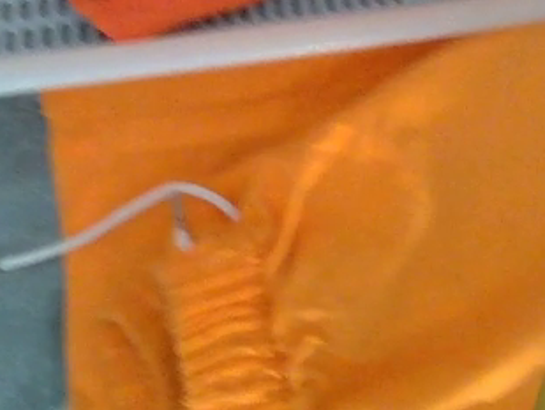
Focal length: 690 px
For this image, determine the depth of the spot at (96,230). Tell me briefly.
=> Somewhere near 312 millimeters.
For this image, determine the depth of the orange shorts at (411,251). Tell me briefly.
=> Somewhere near 277 millimeters.
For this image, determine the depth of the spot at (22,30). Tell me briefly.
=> Somewhere near 336 millimeters.
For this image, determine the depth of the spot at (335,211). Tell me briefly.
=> Somewhere near 268 millimeters.
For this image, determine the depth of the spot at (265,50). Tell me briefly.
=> Somewhere near 258 millimeters.
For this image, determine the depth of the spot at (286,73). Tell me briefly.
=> Somewhere near 307 millimeters.
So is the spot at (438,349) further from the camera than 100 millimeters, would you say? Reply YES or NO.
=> YES
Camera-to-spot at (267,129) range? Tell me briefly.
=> Around 311 millimeters.
